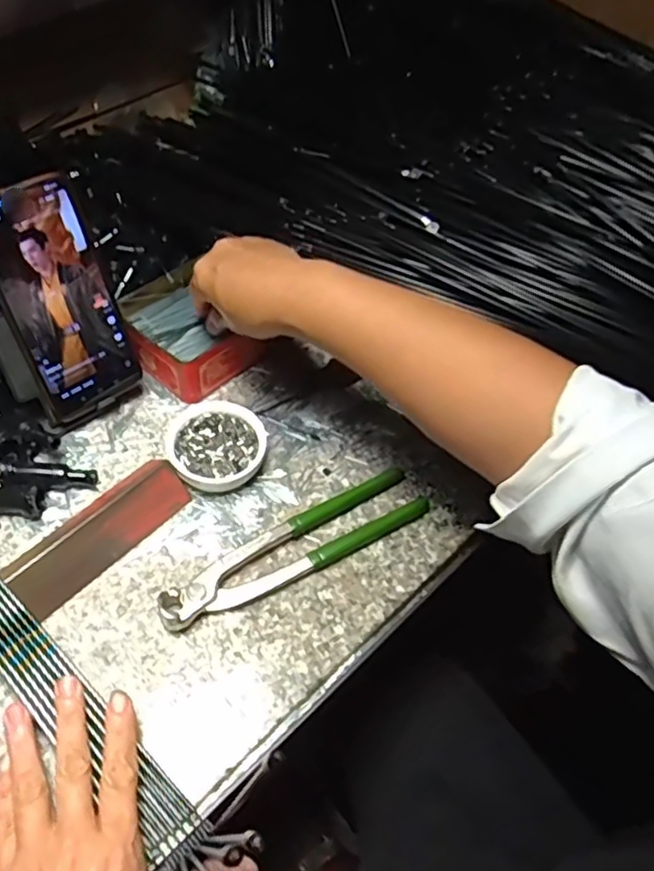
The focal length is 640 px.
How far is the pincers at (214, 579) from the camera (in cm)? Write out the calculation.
Opposite edges: (168, 630), (421, 498)
Real span: about 19.4 cm
Apparent span = sqrt((421 - 168)^2 + (630 - 498)^2) = 285 px
Depth = focal length * real span / apparent span = 640 * 19.4 / 285 = 43.6 cm
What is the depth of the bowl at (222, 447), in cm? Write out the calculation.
Opposite edges: (163, 447), (267, 447)
Real span: about 7.8 cm
Apparent span = 267 - 163 = 104 px
Depth = focal length * real span / apparent span = 640 * 7.8 / 104 = 48.0 cm
